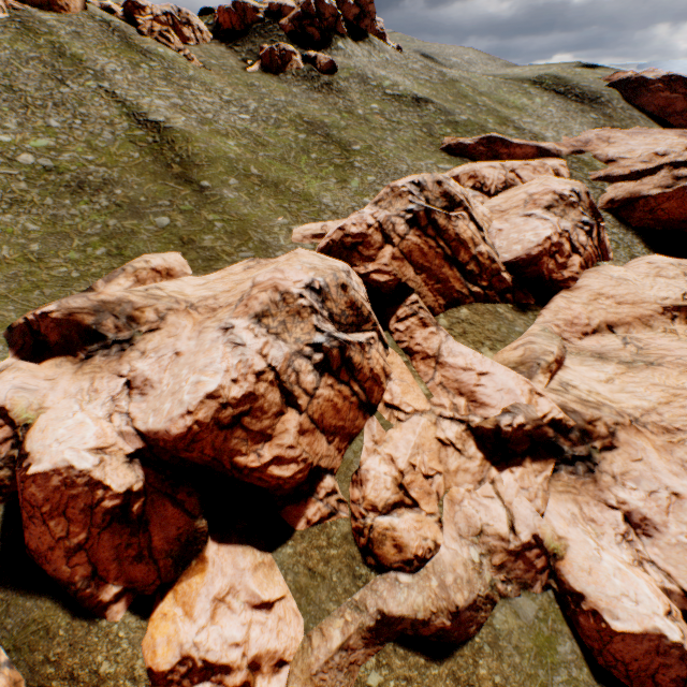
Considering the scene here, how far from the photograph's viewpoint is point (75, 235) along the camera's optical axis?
2717cm

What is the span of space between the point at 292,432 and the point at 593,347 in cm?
2454

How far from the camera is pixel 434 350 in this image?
2484 cm

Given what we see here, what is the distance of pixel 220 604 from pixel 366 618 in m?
6.31

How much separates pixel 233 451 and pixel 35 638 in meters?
9.87

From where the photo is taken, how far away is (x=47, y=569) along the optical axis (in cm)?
1428

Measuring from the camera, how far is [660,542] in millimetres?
17328

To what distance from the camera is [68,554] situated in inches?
553

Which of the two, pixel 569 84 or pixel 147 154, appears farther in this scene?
pixel 569 84

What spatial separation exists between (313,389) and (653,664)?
1894cm

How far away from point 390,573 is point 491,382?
12855 millimetres

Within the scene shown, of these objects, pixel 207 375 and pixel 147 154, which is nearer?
pixel 207 375

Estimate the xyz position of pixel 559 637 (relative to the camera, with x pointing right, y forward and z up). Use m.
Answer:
(10.02, 15.91, -13.59)

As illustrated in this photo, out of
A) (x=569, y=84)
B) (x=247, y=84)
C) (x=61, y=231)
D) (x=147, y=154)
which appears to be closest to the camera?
(x=61, y=231)

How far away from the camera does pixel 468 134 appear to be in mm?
52281

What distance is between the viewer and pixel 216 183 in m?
33.9

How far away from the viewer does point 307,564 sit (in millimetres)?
16625

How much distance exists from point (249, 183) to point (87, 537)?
3212cm

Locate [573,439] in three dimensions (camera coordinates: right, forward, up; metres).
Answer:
(13.75, 20.52, -5.74)

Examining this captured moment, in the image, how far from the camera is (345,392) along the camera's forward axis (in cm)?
1964

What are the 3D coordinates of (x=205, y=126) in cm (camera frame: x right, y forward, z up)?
(-1577, 3928, 2486)

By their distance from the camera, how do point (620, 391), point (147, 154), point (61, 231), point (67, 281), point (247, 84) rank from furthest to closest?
point (247, 84)
point (147, 154)
point (61, 231)
point (67, 281)
point (620, 391)

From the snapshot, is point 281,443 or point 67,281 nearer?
point 281,443
